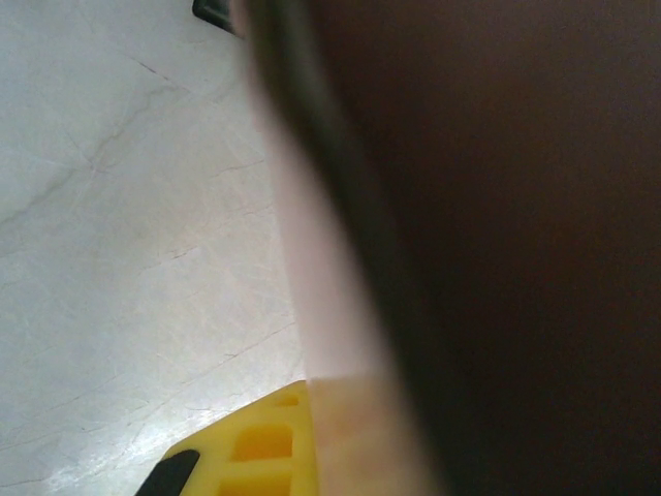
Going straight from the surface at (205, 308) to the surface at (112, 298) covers 6 cm.
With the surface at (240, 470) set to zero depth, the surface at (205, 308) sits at 21 cm.
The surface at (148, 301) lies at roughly 25 cm from the camera.
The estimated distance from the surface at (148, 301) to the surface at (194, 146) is 10 cm.
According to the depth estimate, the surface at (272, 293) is 29 cm from the camera.
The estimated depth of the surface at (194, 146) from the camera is 26 cm.
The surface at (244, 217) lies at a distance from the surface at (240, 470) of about 23 cm.
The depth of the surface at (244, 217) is 28 cm.
